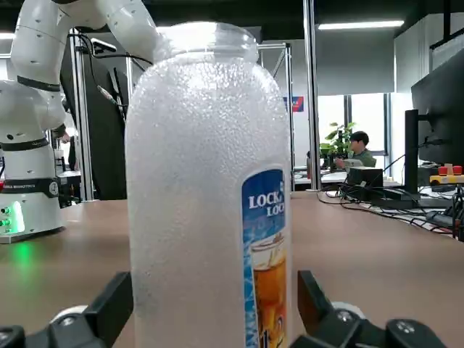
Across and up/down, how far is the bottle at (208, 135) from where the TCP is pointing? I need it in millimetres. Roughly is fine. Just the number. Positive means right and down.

-1, -75

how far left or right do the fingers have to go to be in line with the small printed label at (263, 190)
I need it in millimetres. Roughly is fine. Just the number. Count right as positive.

+22

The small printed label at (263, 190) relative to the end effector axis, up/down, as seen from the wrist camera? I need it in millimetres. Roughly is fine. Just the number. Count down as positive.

-51

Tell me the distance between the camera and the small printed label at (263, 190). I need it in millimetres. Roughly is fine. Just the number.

125

